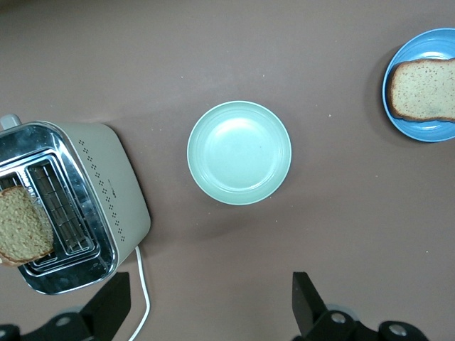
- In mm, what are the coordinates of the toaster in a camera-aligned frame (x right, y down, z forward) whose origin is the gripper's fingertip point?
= (-204, -71, 212)
